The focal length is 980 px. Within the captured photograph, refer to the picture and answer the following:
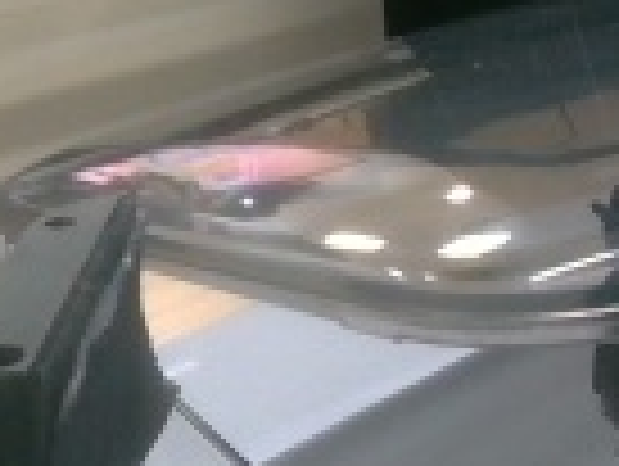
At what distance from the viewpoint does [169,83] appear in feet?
5.256

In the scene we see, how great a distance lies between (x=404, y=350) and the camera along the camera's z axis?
32.5 cm

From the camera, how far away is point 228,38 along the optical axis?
164.5cm

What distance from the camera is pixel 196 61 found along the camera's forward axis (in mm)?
1620

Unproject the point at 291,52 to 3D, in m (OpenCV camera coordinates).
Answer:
(-0.034, -0.323, 1.743)

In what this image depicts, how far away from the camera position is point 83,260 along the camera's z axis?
9.7cm

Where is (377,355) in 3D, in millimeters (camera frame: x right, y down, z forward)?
(22, 40, 322)

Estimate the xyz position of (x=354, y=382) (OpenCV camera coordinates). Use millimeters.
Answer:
(14, 47, 309)

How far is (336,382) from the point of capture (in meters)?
0.310

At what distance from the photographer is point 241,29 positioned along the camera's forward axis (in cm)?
165.5

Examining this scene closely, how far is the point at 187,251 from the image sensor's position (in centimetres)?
14.3

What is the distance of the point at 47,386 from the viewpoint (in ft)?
0.246
